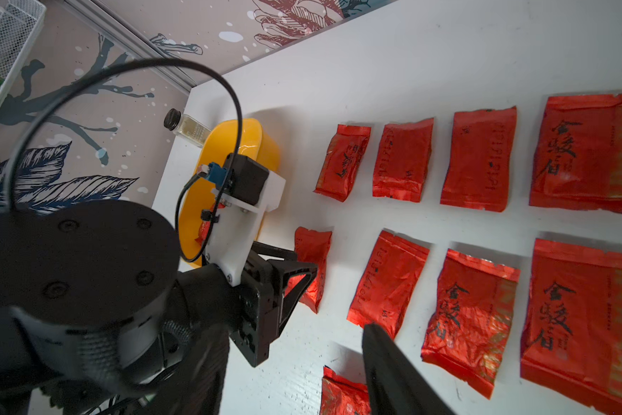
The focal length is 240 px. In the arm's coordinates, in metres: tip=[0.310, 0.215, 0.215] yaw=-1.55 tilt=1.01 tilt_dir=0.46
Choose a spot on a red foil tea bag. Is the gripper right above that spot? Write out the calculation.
Red foil tea bag: pixel (470, 324)
Where the gripper would land: (400, 322)
Error right in the picture ~ 0.060 m
Error up in the picture ~ 0.001 m
Picture right, in the arm's axes = (cos(yaw), sin(yaw)) = (cos(-1.55), sin(-1.55)) = (0.021, -1.000)
Picture up, in the arm's axes = (-sin(yaw), cos(yaw)) = (1.000, 0.021)
Move = error right * picture right + error up * picture up = 0.060 * (0.021, -1.000) + 0.001 * (1.000, 0.021) = (0.002, -0.060) m
New position = tip + move = (0.310, 0.215) + (0.002, -0.060) = (0.312, 0.155) m
Length of the move = sqrt(0.002**2 + (-0.060)**2) = 0.060 m
Lined up (within 0.02 m)? 0.060 >= 0.02, so no
